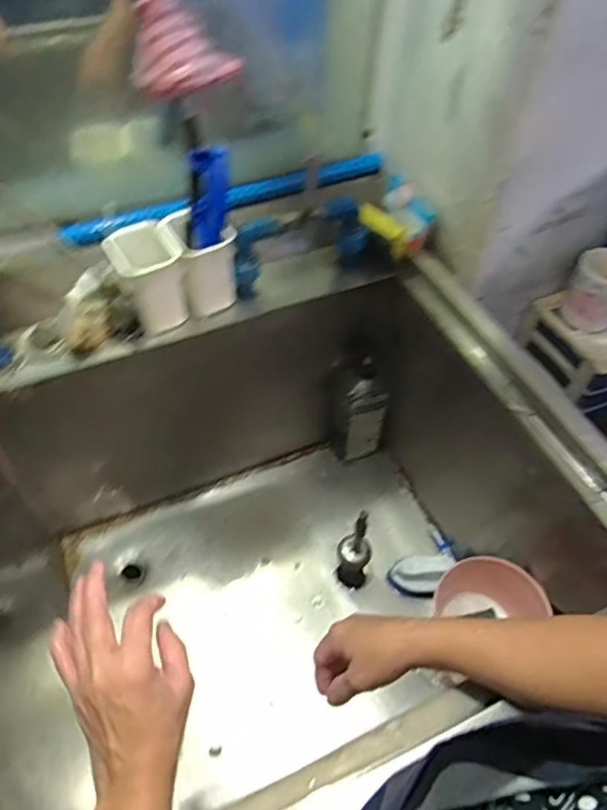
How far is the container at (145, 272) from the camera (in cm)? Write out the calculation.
Endpoints: (129, 226), (177, 327)
Actual size ≈ 14.6 cm
Size in the image = √((177 − 129)² + (327 − 226)²) = 112 px
Focal length ≈ 570 px
Depth = focal length × actual size / size in the image = 570 × 14.6 / 112 = 74.3 cm
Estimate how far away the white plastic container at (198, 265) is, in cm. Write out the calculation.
Endpoints: (187, 207), (222, 312)
Actual size ≈ 14.5 cm
Size in the image = √((222 − 187)² + (312 − 207)²) = 111 px
Depth = focal length × actual size / size in the image = 570 × 14.5 / 111 = 74.5 cm
